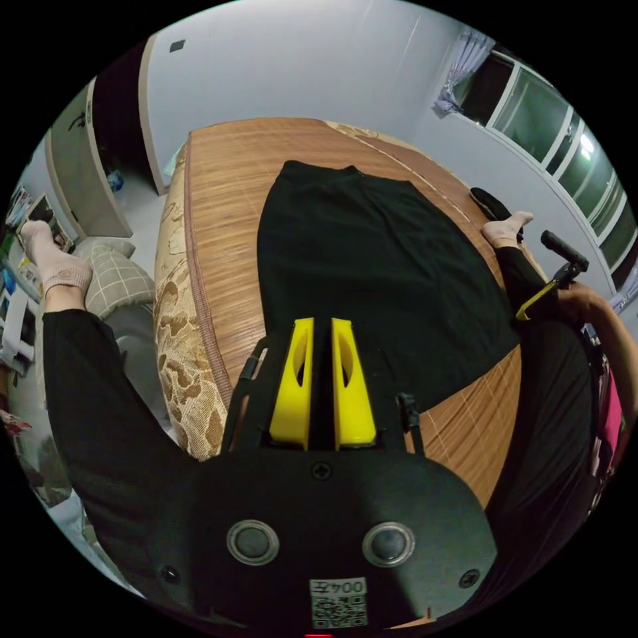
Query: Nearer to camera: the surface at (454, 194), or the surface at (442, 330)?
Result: surface at (442, 330)
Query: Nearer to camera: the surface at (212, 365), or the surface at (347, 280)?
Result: surface at (212, 365)
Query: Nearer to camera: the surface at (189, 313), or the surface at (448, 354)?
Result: surface at (189, 313)
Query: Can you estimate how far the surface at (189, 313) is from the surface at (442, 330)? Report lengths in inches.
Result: 20
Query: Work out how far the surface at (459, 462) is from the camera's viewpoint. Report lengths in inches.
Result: 10
